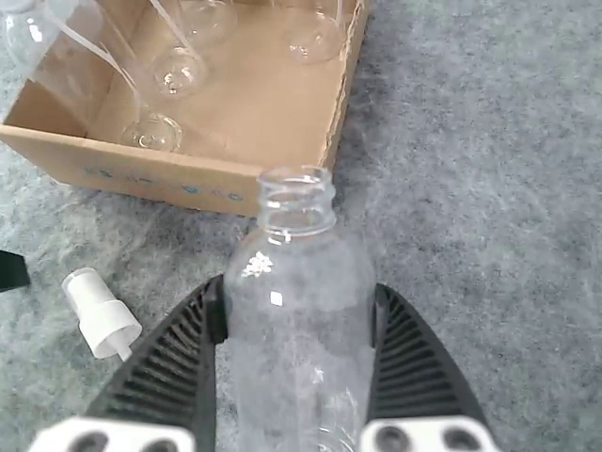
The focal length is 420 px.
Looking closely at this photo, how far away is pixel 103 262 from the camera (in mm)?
235

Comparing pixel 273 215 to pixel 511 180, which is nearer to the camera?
pixel 273 215

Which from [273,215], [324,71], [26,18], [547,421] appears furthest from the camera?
[324,71]

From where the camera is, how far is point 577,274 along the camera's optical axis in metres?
0.203

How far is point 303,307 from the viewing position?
122 mm

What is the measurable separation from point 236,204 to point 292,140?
58 mm

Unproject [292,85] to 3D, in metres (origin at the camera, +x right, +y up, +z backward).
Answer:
(-0.012, 0.089, -0.268)

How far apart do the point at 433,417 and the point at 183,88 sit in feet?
0.817

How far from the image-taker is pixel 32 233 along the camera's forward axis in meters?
0.248

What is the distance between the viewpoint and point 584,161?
0.734 ft

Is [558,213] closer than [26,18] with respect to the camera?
No

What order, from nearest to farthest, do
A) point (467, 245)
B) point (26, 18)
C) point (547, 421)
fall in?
point (26, 18)
point (547, 421)
point (467, 245)

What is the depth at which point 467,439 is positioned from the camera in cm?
7.7

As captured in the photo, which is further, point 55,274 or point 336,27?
point 336,27

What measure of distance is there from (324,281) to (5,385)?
19.3 cm

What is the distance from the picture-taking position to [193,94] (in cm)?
27.2

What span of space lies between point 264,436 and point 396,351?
0.058 m

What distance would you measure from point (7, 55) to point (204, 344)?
32.7 centimetres

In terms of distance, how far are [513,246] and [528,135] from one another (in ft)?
0.219

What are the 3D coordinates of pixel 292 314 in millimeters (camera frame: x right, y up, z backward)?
(-5, -26, -123)

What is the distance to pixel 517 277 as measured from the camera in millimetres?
205

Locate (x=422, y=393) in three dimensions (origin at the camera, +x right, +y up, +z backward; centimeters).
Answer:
(2.4, -3.6, -9.1)

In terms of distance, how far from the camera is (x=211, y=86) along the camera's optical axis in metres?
0.274
